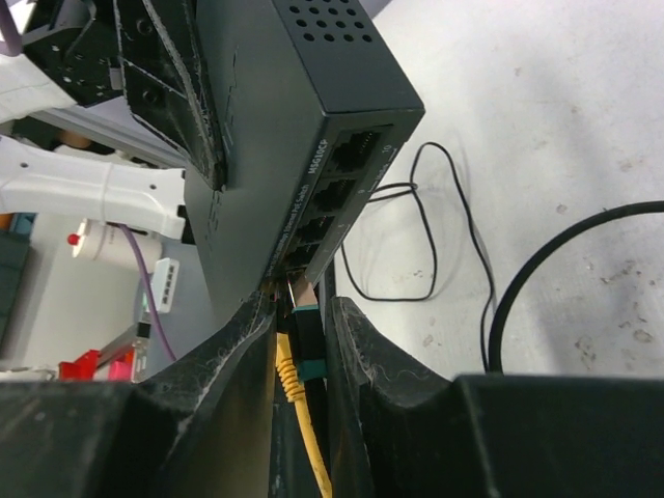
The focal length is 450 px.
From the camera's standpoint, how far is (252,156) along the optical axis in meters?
0.13

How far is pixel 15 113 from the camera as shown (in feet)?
1.08

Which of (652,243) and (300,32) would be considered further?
(652,243)

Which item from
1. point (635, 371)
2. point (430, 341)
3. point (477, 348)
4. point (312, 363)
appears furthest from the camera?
point (430, 341)

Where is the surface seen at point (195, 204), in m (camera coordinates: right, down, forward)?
(-0.068, -0.022, 0.222)

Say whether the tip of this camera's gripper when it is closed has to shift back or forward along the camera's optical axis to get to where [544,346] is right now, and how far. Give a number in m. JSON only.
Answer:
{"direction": "forward", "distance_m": 0.162}

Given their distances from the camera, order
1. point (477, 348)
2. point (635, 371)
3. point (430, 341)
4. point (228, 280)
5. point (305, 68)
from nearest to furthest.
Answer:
point (305, 68) < point (228, 280) < point (635, 371) < point (477, 348) < point (430, 341)

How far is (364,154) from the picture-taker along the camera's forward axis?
0.11m

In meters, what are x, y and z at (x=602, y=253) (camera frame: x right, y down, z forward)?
(0.175, 0.003, 0.299)

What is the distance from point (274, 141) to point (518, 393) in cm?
9.5

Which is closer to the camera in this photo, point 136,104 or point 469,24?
point 136,104

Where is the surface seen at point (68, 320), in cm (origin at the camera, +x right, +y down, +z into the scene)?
(-133.1, 35.9, 220.1)

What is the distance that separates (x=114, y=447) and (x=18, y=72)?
351 millimetres

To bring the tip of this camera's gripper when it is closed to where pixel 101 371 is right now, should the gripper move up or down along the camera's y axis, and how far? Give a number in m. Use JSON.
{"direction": "down", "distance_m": 0.279}

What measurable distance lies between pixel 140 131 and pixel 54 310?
6.047 feet

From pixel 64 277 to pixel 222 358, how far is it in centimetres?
254.7

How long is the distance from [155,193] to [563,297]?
0.39 meters

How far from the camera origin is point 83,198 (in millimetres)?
437

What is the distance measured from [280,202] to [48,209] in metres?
0.42

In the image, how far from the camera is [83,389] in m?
0.03

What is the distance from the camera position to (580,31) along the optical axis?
1.167 feet

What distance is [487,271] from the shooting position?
360mm

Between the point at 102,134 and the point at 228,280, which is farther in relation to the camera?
the point at 102,134

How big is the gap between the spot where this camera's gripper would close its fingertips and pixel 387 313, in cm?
28.8

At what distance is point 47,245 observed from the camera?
2240 mm

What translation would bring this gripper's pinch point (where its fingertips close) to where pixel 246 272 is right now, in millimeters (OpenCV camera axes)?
(-20, -10, 8)

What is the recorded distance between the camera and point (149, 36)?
182 mm
